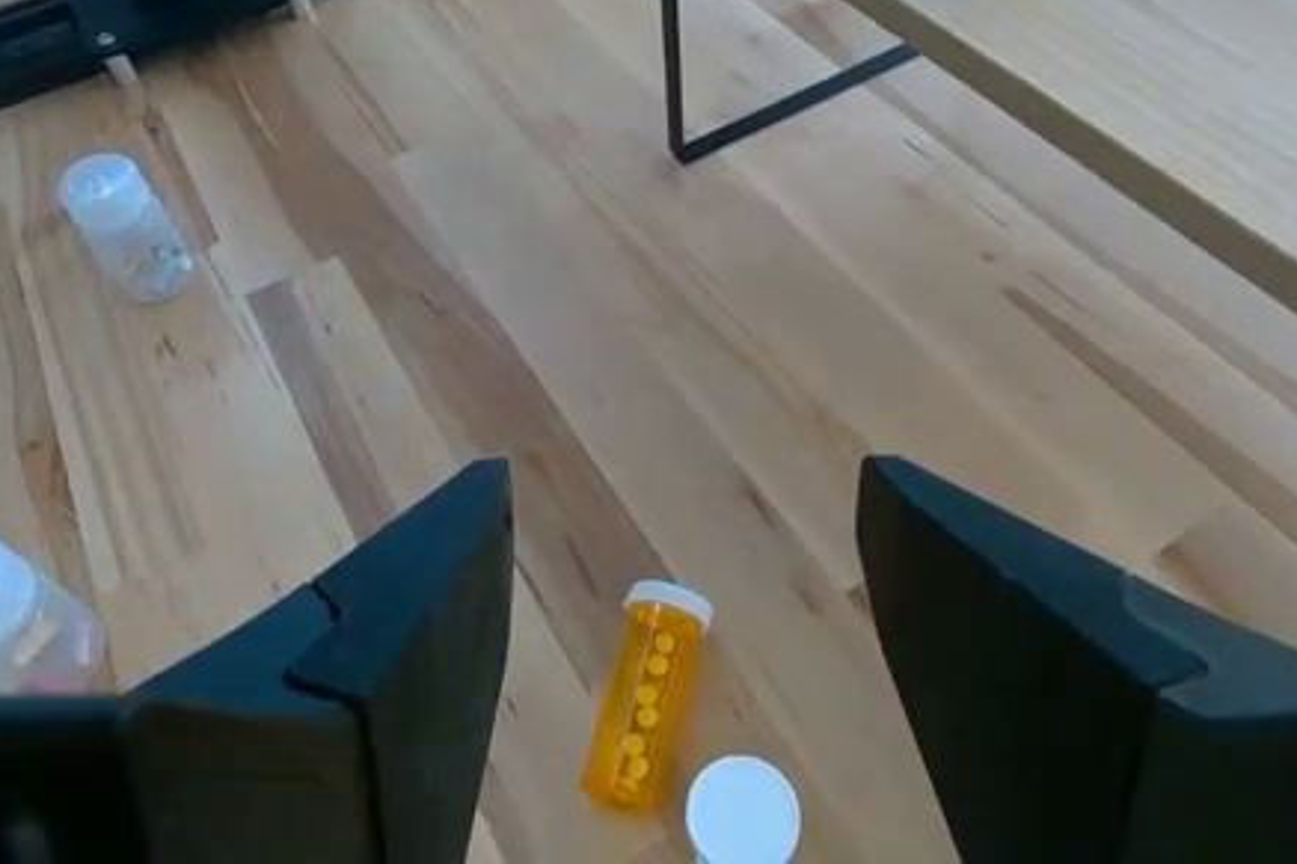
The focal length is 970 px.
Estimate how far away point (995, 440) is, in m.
0.349
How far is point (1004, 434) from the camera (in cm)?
35.1
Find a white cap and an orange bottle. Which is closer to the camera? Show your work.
White cap: at (746, 809), depth ≈ 22.3 cm
Orange bottle: at (645, 702), depth ≈ 29.0 cm
Depths: 22.3 < 29.0
Closer: white cap
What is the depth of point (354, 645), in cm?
6.4
